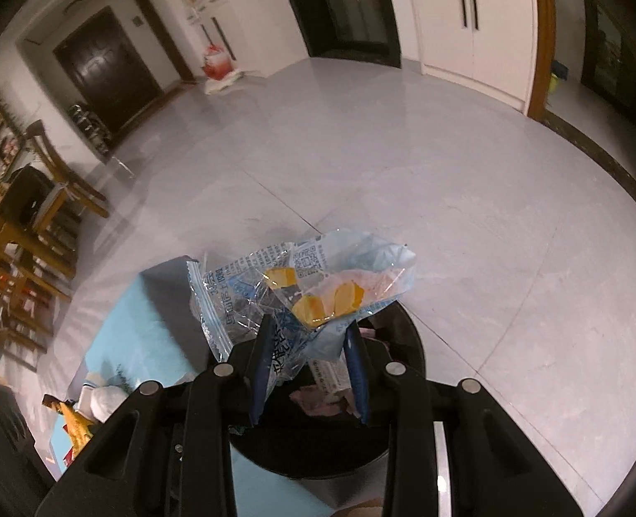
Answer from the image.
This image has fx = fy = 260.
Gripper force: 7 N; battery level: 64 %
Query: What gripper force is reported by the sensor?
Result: 7 N
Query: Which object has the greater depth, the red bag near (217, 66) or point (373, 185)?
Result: The red bag near (217, 66)
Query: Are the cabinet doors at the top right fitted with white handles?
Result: No, the handles are black.
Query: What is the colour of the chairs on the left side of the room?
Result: The chairs are brown.
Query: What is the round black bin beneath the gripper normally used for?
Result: It is normally used for holding rubbish until it is disposed of.
